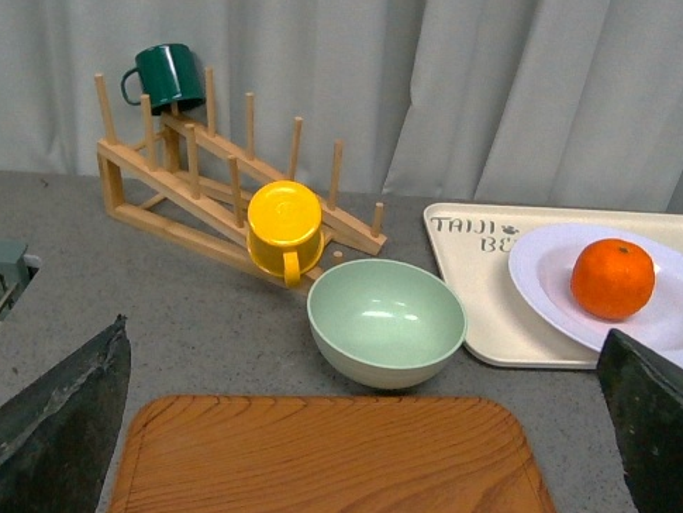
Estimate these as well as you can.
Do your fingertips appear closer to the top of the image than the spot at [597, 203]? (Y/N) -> N
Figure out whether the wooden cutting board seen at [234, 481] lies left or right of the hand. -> left
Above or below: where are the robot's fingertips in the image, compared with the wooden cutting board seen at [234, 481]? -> above
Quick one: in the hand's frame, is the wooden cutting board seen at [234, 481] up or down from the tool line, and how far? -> 272 mm down
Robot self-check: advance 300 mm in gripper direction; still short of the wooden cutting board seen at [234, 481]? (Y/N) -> N
